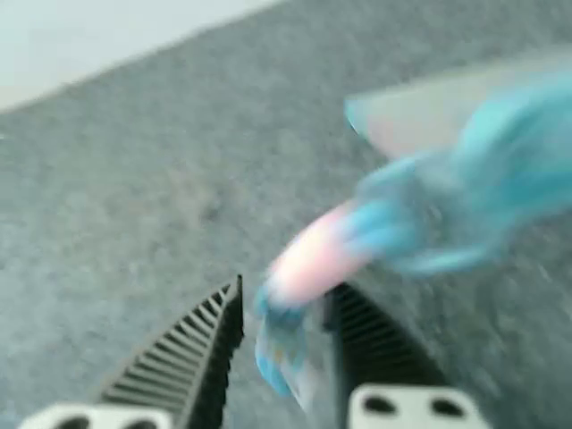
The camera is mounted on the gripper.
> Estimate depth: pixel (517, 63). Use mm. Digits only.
231
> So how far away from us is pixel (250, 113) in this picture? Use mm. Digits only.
287
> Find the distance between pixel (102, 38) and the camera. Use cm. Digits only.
41
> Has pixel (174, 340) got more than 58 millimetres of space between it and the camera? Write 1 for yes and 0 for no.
1
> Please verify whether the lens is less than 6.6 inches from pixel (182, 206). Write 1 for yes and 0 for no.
0
